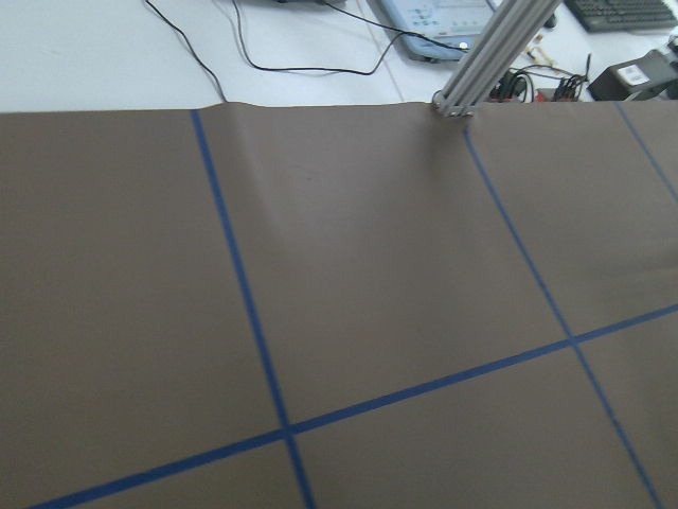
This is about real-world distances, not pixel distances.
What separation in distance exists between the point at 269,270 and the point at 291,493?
0.746ft

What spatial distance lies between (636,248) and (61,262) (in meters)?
0.79

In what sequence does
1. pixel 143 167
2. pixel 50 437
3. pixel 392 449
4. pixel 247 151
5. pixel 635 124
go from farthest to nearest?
pixel 635 124 → pixel 247 151 → pixel 143 167 → pixel 392 449 → pixel 50 437

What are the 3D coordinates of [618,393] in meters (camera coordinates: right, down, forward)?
(0.358, 0.175, 0.631)

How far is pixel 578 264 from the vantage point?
2.342 feet

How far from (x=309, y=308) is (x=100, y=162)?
0.28m

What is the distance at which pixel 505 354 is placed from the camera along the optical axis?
0.60 meters

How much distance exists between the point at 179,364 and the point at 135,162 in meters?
0.24

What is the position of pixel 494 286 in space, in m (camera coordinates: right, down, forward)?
(0.202, 0.038, 0.645)

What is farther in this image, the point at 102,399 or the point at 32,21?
the point at 32,21

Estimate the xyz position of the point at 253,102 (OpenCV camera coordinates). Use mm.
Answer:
(-138, -250, 794)

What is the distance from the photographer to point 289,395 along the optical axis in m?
0.50

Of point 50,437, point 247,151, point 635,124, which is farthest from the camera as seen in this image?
point 635,124

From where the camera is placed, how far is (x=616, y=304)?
2.297 feet

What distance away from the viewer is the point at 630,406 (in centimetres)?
62.8

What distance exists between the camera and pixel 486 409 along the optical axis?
562 millimetres

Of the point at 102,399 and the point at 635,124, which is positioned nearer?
the point at 102,399

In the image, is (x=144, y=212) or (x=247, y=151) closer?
(x=144, y=212)

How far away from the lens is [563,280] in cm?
68.9

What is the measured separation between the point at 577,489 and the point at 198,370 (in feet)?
1.44

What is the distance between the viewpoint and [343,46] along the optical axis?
922 millimetres

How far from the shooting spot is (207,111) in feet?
2.03

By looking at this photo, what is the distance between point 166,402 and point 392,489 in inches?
9.28
